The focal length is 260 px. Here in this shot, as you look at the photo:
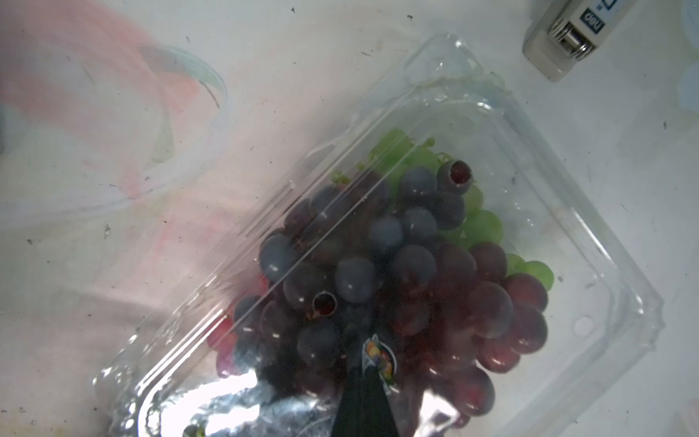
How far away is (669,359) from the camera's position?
0.192 metres

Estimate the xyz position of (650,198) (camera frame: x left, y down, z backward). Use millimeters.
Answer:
(-219, -13, -185)

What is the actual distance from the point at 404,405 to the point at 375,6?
0.214m

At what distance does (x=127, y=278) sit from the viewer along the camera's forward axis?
0.590ft

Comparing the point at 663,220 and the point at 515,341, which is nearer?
the point at 515,341

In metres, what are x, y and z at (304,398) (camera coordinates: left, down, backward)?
(0.018, 0.067, -0.103)

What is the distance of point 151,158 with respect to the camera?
0.177 meters

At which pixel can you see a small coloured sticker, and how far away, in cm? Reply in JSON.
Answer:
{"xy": [381, 358], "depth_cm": 10.3}

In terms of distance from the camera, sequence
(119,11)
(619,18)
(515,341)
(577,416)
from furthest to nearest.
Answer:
(577,416) > (119,11) > (619,18) > (515,341)

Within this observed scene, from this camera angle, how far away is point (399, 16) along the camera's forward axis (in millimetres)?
177

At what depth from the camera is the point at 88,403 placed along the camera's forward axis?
7.21 inches

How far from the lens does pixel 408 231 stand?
0.114 m

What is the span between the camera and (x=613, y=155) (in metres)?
0.183

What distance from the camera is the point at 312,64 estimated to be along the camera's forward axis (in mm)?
177

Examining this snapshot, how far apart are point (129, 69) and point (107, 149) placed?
0.050 meters

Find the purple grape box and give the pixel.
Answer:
(547, 195)

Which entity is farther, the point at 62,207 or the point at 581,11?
the point at 62,207

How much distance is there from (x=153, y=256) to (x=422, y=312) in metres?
0.177

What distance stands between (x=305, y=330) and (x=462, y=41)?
0.193 m
